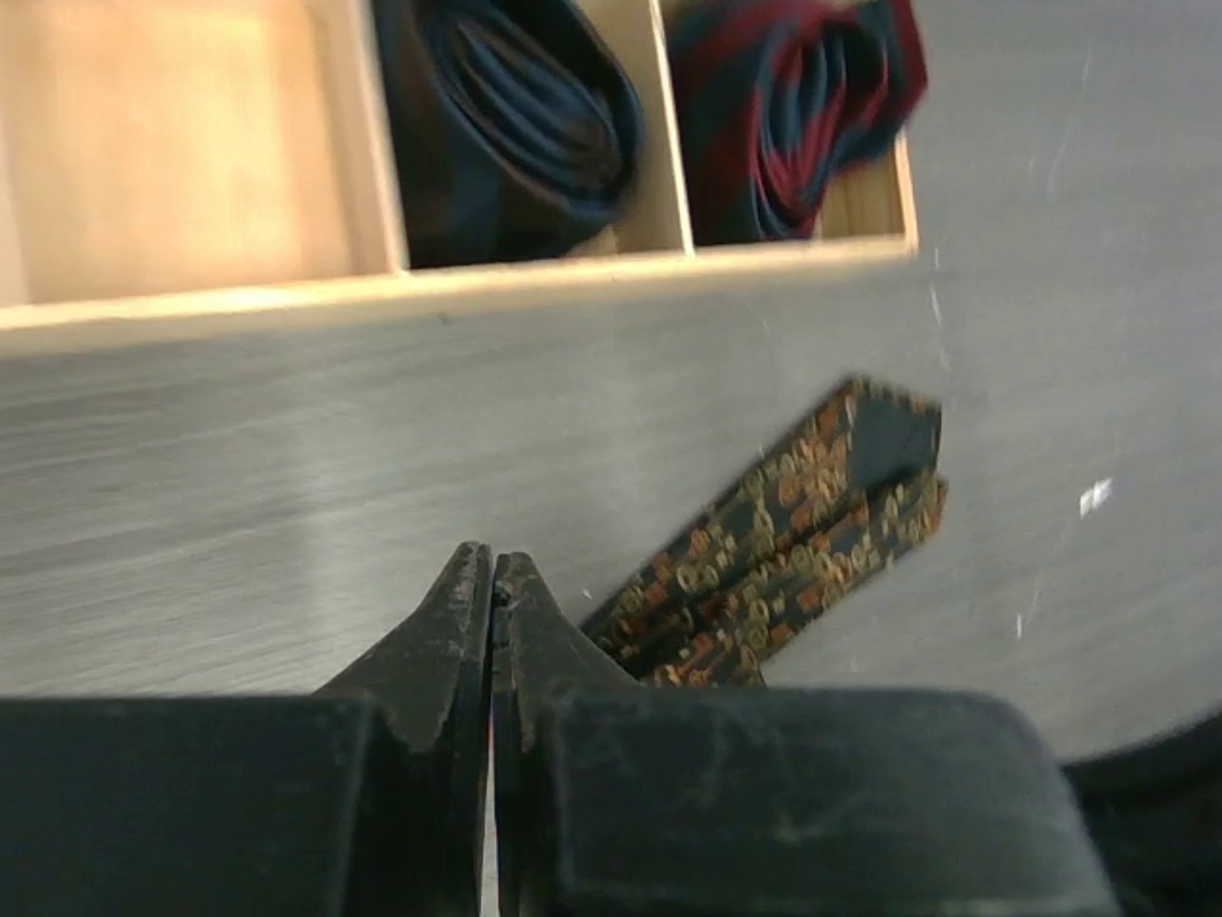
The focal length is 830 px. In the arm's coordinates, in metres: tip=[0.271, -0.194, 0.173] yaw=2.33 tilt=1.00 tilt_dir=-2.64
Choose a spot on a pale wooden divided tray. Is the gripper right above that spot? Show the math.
Pale wooden divided tray: at (39, 167)
Going straight down, the gripper lands at: (329, 543)
Gap right in the image ~ -0.095 m
Gap up in the image ~ 0.119 m
Image right, in the arm's axes = (cos(yaw), sin(yaw)) = (cos(2.33), sin(2.33)) = (-0.688, 0.725)
Image up, in the arm's axes = (-sin(yaw), cos(yaw)) = (-0.725, -0.688)
Move = gap right * image right + gap up * image up = -0.095 * (-0.688, 0.725) + 0.119 * (-0.725, -0.688) = (-0.021, -0.151) m
Goal = tip + move = (0.271, -0.194) + (-0.021, -0.151) = (0.250, -0.345) m
Length of the move = sqrt((-0.021)**2 + (-0.151)**2) = 0.152 m
Lined up (within 0.02 m)? 0.152 >= 0.02, so no
